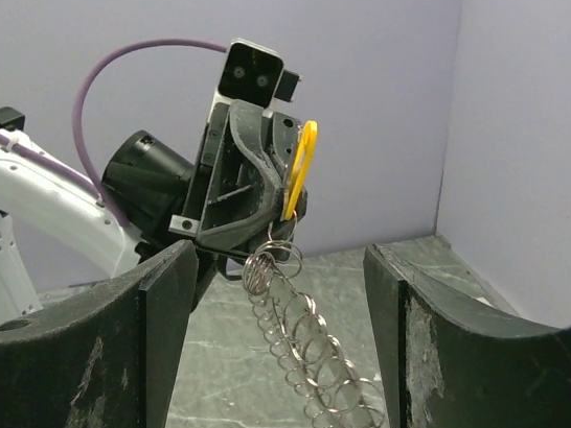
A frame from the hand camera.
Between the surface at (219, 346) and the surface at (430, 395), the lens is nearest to the surface at (430, 395).
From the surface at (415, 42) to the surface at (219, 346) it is 65 cm.
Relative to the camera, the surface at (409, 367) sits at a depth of 9 cm.
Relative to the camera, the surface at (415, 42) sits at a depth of 74 cm.
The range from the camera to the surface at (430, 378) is 8 cm.
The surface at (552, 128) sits 59 cm from the camera.
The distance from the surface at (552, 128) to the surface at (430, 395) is 65 cm.
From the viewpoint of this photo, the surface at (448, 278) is 82 cm away.
